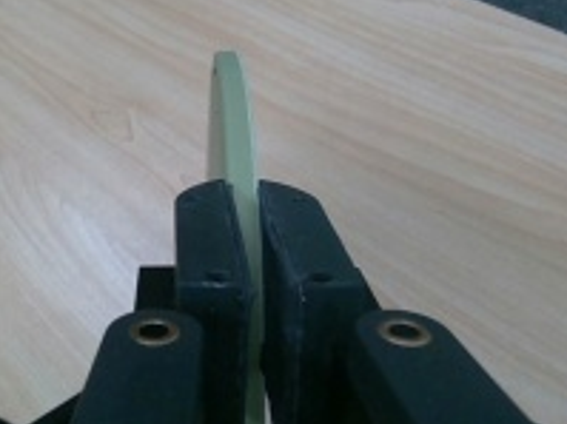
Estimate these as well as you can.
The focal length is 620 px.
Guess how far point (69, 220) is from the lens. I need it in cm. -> 29.7 cm.
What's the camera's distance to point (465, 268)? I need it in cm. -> 28.2 cm.
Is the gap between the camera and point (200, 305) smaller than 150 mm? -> Yes.
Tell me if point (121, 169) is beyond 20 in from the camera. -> No.
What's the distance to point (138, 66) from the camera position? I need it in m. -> 0.350 m.
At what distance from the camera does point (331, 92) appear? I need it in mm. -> 335 mm.
